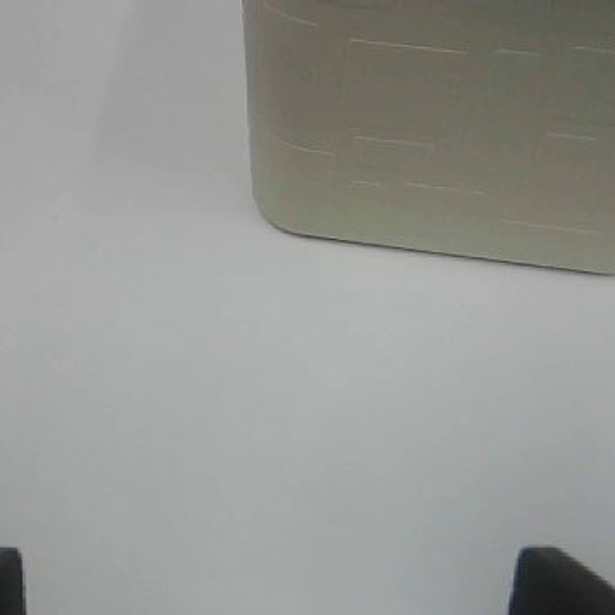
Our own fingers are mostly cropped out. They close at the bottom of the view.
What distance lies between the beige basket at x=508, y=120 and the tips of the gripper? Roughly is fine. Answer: Approx. 274 mm
